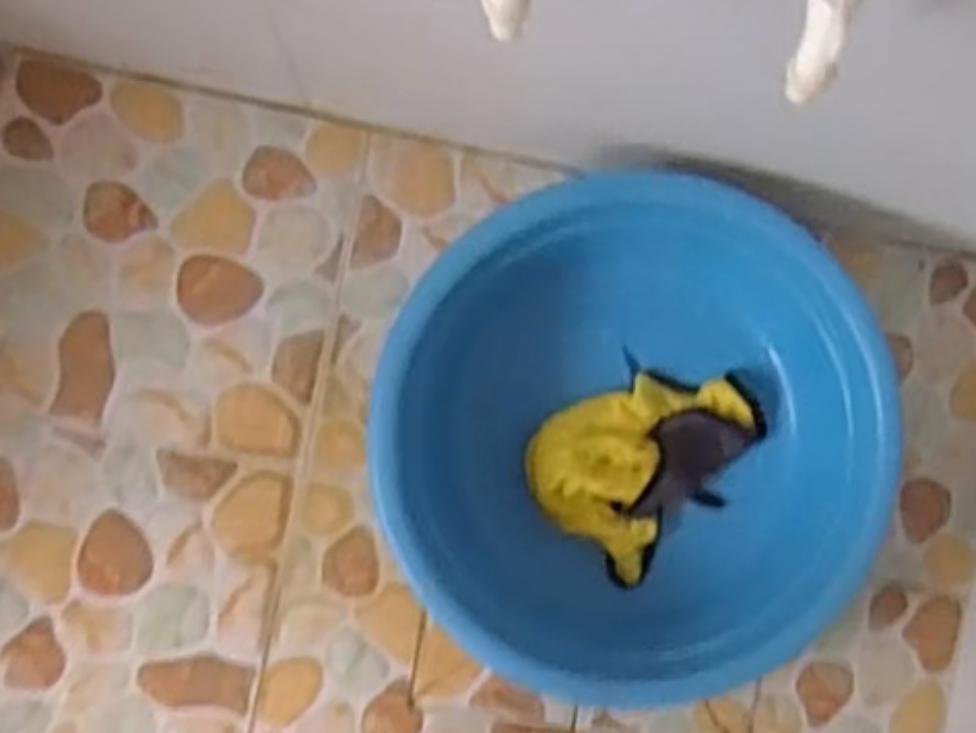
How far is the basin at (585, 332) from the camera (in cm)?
98.4
